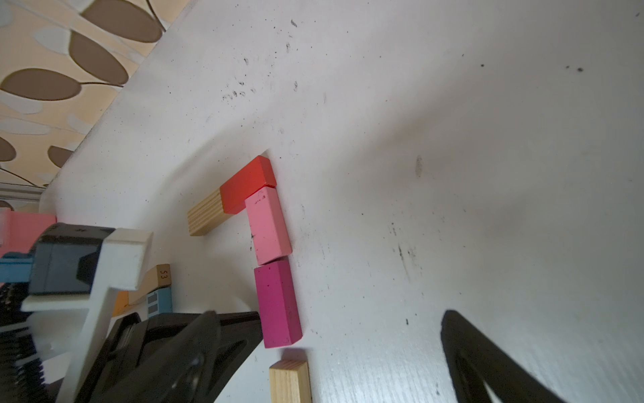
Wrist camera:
Prompt: How much distance separates the camera from point (434, 212) in meters?
Response: 0.157 meters

Prompt: Give me the depth of the red block @ (249, 183). In meters, please.
Response: 0.218 meters

Prompt: Which is the more faraway one, the wood block @ (205, 216) or point (588, 371)?
Response: the wood block @ (205, 216)

Prompt: I need the actual distance from the wood block @ (205, 216) to the red block @ (249, 183), not the on-screen one. In meters, please.
Response: 0.073 meters

Prompt: Estimate how far from the lens point (555, 211) is. In meters, please.
Response: 0.129 meters

Prompt: Between point (588, 371) and point (434, 212), how far is it in meters?
Response: 0.103 meters

Prompt: What distance separates point (256, 48) from the camera in meters?
Response: 0.271 meters

Prompt: Estimate the distance that separates point (555, 211) and point (563, 176). In meters, please.
Response: 0.019 meters

